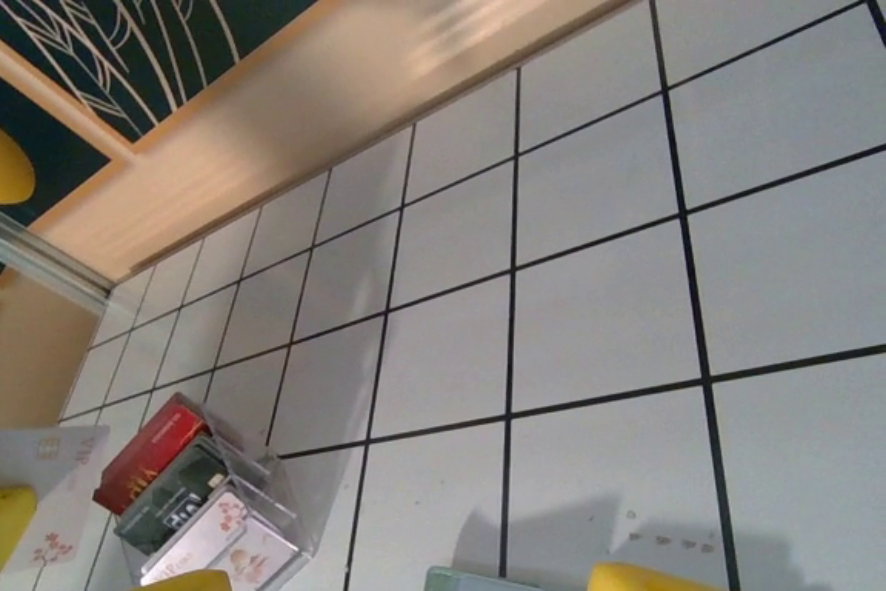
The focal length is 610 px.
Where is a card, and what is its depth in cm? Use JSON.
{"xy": [57, 462], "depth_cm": 28.4}
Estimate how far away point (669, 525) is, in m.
0.255
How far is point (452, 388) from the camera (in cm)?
36.3
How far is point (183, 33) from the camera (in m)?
0.525
